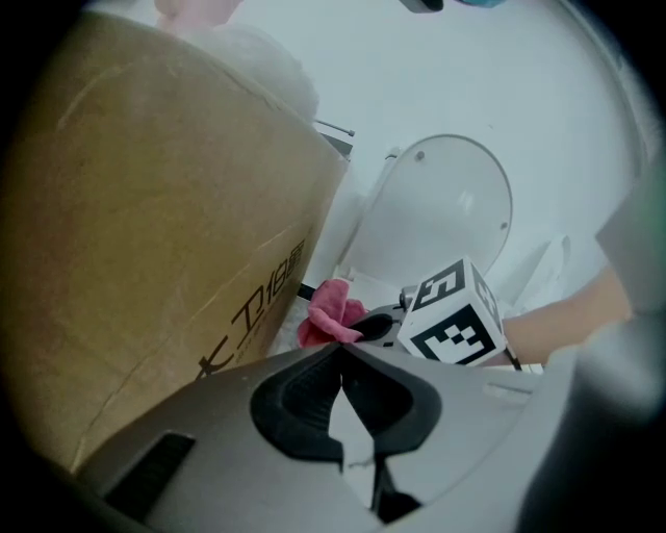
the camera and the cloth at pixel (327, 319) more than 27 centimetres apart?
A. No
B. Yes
A
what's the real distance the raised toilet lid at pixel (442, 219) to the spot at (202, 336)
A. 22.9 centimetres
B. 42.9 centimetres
B
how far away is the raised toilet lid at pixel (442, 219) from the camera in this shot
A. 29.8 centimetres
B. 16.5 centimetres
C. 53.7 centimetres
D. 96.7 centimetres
A
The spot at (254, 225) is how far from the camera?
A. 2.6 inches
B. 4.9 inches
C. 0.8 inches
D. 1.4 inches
B
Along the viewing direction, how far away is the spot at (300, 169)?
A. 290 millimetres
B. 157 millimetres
B
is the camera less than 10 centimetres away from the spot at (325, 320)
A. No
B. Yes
A
